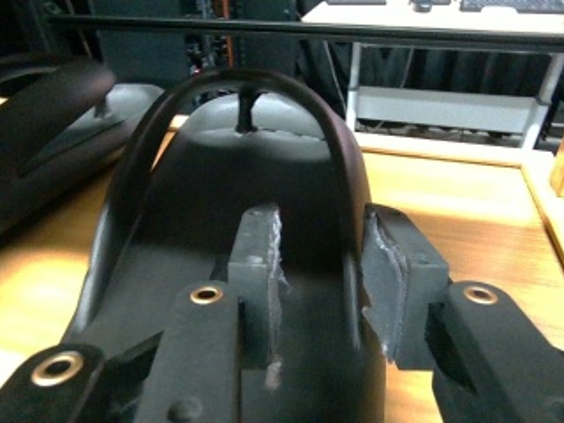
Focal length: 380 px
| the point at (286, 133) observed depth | 0.249m |
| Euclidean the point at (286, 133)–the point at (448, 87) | 1.946m |
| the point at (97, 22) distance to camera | 1.235m |
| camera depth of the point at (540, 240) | 0.182m |
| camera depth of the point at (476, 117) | 1.619m |
